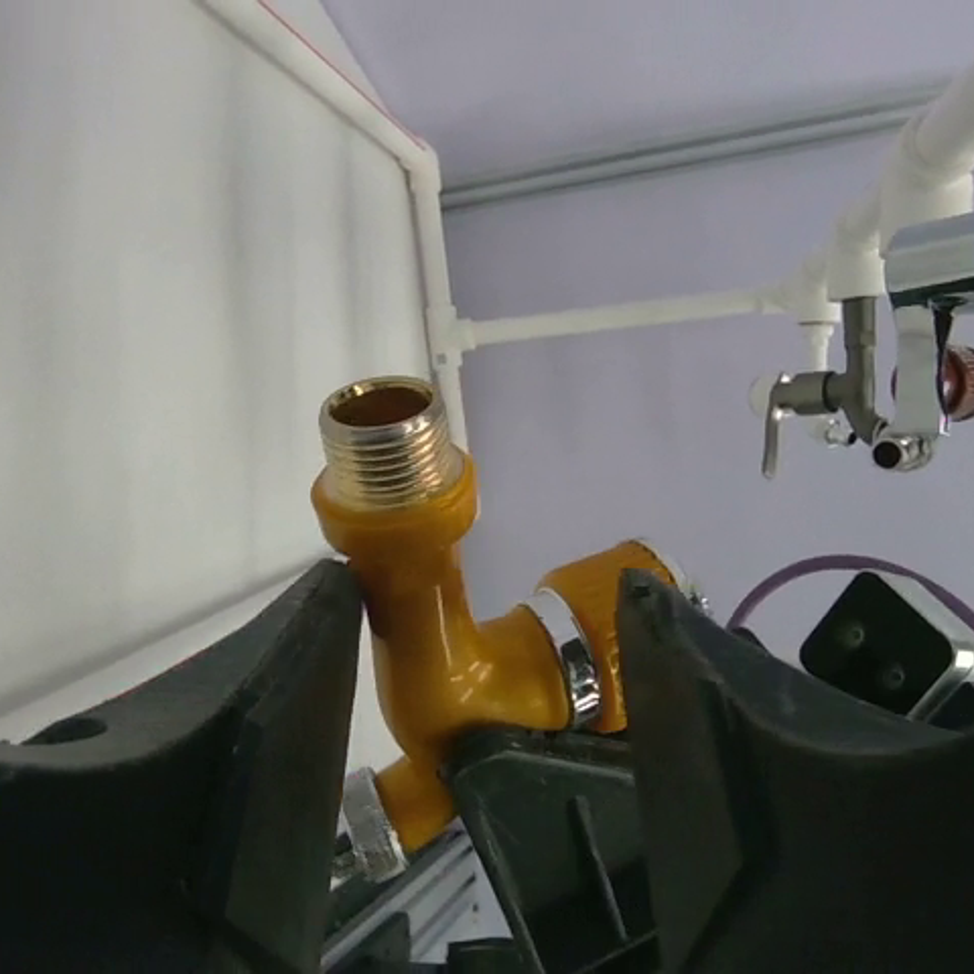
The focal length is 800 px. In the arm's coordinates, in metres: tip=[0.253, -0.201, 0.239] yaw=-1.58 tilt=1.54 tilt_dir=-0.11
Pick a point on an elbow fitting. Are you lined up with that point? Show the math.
Elbow fitting: at (394, 492)
Where the gripper would land if lowered straight down: (462, 592)
Gap right in the picture ~ -0.021 m
Gap up in the picture ~ 0.010 m
Picture right, in the arm's axes = (cos(yaw), sin(yaw)) = (cos(-1.58), sin(-1.58)) = (-0.009, -1.000)
Picture up, in the arm's axes = (-sin(yaw), cos(yaw)) = (1.000, -0.009)
Move = gap right * picture right + gap up * picture up = -0.021 * (-0.009, -1.000) + 0.010 * (1.000, -0.009) = (0.010, 0.021) m
Goal = tip + move = (0.253, -0.201) + (0.010, 0.021) = (0.263, -0.180) m
Length of the move = sqrt(0.010**2 + 0.021**2) = 0.023 m
Lined up (within 0.02 m)? 0.023 >= 0.02, so no
